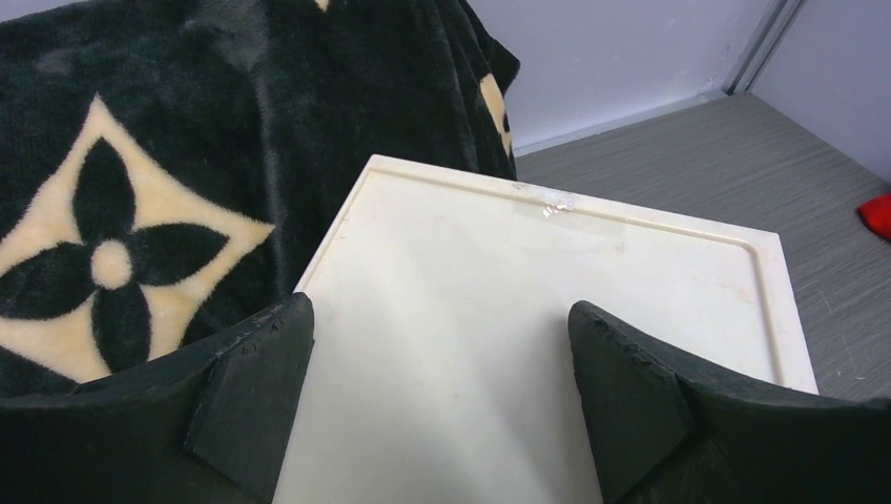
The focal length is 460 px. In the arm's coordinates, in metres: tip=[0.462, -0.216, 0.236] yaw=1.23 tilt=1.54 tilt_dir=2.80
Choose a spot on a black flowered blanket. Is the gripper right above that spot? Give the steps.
Black flowered blanket: pixel (199, 112)
Going straight down, the gripper lands at: (437, 316)
Gap right in the image ~ -0.128 m
Gap up in the image ~ 0.127 m
Image right, in the arm's axes = (cos(yaw), sin(yaw)) = (cos(1.23), sin(1.23)) = (0.334, 0.942)
Image up, in the arm's axes = (-sin(yaw), cos(yaw)) = (-0.942, 0.334)
Move = gap right * image right + gap up * image up = -0.128 * (0.334, 0.942) + 0.127 * (-0.942, 0.334) = (-0.162, -0.078) m
Goal = tip + move = (0.462, -0.216) + (-0.162, -0.078) = (0.300, -0.294) m
Distance to move = sqrt((-0.162)**2 + (-0.078)**2) = 0.180 m
Lined up (within 0.02 m)? 0.180 >= 0.02, so no
